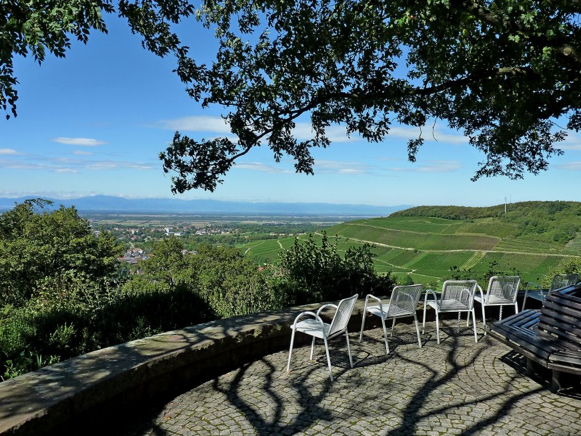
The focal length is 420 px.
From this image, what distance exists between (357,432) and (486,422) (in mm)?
1018

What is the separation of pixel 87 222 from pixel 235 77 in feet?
61.6

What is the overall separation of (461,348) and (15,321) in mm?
5008

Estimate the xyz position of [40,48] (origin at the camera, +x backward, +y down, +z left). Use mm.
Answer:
(-4210, -1657, 2446)

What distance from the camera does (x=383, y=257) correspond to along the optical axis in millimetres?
36601

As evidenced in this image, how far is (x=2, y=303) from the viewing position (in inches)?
361

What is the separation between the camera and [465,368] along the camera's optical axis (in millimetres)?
4465

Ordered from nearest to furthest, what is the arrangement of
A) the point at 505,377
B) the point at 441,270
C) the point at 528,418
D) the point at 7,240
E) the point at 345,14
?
the point at 528,418
the point at 505,377
the point at 345,14
the point at 7,240
the point at 441,270

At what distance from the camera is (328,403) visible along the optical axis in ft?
11.9

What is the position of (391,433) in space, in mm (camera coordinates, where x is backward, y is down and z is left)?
(-3072, 1572, -735)

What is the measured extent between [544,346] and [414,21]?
13.1 feet

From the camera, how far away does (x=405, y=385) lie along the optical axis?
400 centimetres

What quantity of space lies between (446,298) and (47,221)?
22.4 meters

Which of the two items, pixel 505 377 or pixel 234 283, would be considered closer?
pixel 505 377

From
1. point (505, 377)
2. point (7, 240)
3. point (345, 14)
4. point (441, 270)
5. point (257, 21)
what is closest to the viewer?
point (505, 377)

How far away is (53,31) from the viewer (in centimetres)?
442

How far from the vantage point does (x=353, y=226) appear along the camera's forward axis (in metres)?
46.2

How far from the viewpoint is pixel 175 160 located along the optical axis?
21.9ft

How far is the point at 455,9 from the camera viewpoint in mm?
4854

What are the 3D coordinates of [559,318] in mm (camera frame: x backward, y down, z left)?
(-3920, 941, -2517)

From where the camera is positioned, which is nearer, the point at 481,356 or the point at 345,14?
the point at 481,356

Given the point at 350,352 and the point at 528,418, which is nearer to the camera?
the point at 528,418

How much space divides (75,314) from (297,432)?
2834 mm
